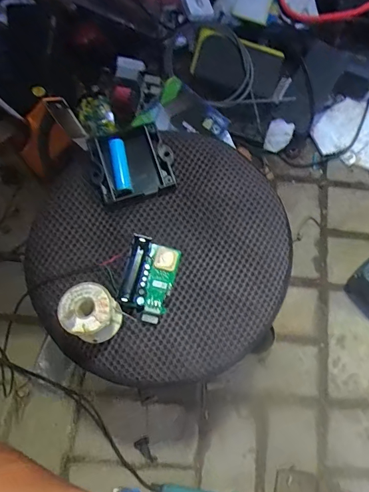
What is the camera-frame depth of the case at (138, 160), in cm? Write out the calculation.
Edges: (91, 174), (174, 155)
True size across the view ~ 10.8 cm
Size in the image = sqrt((174 - 91)**2 + (174 - 155)**2) = 85 px
Focal length ~ 390 px
Depth = focal length * true size / size in the image = 390 * 10.8 / 85 = 49.6 cm
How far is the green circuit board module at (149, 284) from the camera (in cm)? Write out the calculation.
Edges: (160, 245), (140, 320)
True size across the view ~ 9.1 cm
Size in the image = sqrt((160 - 140)**2 + (320 - 245)**2) = 78 px
Depth = focal length * true size / size in the image = 390 * 9.1 / 78 = 45.5 cm
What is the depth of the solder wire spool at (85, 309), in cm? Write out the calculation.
Edges: (56, 313), (123, 313)
True size across the view ~ 7.2 cm
Size in the image = 123 - 56 = 67 px
Depth = focal length * true size / size in the image = 390 * 7.2 / 67 = 41.9 cm
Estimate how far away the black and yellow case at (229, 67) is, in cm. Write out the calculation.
Edges: (193, 55), (278, 81)
True size across the view ~ 16.5 cm
Size in the image = sqrt((278 - 193)**2 + (81 - 55)**2) = 89 px
Depth = focal length * true size / size in the image = 390 * 16.5 / 89 = 72.3 cm
